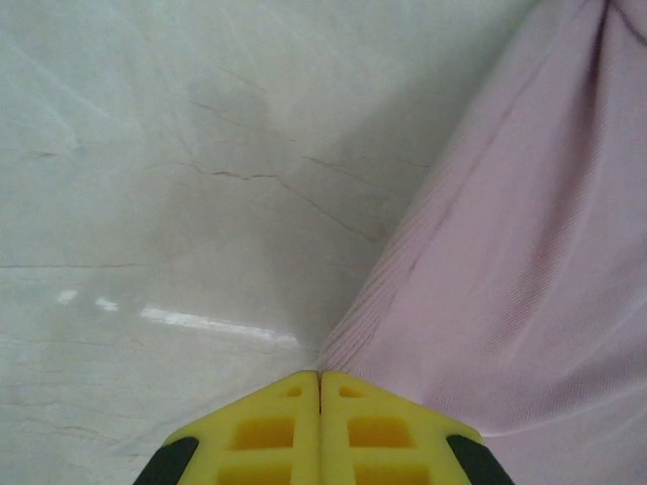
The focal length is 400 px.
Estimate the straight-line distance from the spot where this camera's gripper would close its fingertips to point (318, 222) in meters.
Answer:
0.11

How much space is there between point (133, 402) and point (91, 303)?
0.06m

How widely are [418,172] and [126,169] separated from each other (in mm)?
134

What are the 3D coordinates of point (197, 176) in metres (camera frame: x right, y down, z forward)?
(-0.053, -0.030, 0.175)

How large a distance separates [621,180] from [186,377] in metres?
0.24

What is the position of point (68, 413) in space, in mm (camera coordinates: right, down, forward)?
(-124, 84, 195)

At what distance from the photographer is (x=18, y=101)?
0.15 m

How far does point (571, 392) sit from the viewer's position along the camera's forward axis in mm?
235

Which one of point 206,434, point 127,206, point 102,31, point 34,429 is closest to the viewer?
point 206,434

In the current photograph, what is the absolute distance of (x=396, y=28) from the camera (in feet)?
0.57

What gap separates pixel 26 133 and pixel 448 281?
0.19 metres

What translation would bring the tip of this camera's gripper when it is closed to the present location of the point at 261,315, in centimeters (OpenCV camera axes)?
(-2.9, 0.1, 10.8)

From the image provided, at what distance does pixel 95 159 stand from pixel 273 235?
0.271 feet

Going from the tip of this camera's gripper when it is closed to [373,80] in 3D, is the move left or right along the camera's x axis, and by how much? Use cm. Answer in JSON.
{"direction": "right", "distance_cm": 2.4}

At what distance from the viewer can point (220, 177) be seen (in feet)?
0.58

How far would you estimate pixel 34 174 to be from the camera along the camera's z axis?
16.2 centimetres

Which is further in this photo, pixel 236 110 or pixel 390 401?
pixel 236 110

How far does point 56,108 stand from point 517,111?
191 millimetres

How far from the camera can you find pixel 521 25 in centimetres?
17.8

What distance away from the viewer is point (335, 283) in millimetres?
205

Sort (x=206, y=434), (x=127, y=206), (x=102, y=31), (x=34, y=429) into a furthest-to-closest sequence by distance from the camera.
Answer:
(x=34, y=429)
(x=127, y=206)
(x=102, y=31)
(x=206, y=434)

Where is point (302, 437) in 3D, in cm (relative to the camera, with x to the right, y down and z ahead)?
(-0.2, 3.2, 6.5)

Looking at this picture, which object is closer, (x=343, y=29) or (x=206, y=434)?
(x=206, y=434)

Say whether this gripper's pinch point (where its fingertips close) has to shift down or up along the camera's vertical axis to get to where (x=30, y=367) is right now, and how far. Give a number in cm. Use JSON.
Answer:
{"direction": "down", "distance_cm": 2.3}

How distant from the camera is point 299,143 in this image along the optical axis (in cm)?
18.0

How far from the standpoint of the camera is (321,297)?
8.09 inches

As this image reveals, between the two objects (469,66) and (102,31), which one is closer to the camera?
(102,31)
